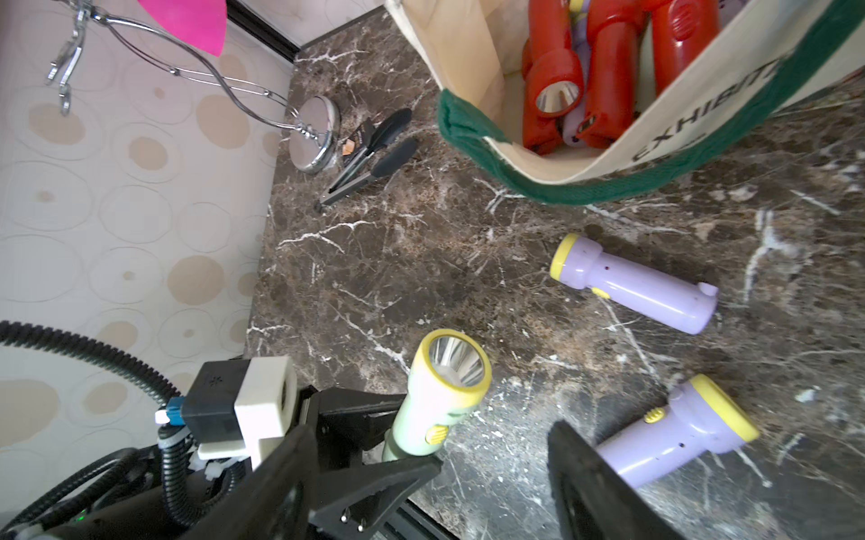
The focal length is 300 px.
Seen from the camera, does the cream tote bag at (468,55) have to move closer or farther to get over to the pale green flashlight?
A. closer
B. farther
A
With the gripper fingers opening to 0.02 m, is the pale green flashlight narrow enough to fit between them?
A. No
B. Yes
A
In the wrist camera image, which vertical direction is the pale green flashlight from the cream tote bag at (468,55)? Select down or up.
A. up
B. down
B
